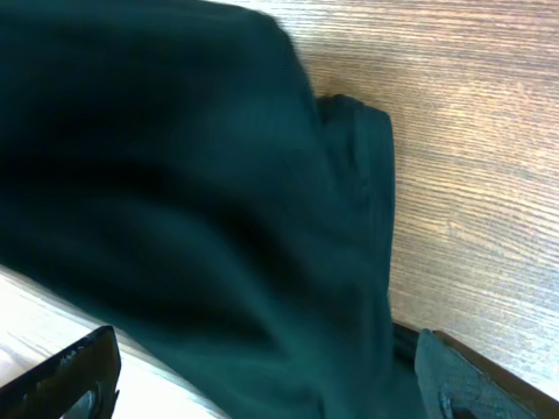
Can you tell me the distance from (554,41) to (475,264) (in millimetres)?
135

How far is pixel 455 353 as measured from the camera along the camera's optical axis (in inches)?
3.04

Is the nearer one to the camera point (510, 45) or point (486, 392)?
point (486, 392)

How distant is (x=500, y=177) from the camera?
227mm

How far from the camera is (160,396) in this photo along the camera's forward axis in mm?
365

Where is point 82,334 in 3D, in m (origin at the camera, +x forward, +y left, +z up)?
(0.397, 0.210, -0.133)

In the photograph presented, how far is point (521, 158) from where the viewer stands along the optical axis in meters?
0.221

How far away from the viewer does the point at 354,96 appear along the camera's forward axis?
253mm

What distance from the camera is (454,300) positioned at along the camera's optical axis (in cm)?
24.7

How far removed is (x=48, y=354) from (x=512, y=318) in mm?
462

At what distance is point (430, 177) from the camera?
0.242 m

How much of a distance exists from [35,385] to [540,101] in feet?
0.849

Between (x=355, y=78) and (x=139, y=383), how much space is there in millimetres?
345

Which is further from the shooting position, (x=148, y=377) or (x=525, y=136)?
(x=148, y=377)

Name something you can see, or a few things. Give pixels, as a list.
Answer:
- dark fabric [140, 151]

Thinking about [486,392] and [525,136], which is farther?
[525,136]

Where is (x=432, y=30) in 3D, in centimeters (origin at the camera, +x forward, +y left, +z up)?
(23.0, -9.4, 10.9)

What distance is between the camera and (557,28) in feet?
0.676
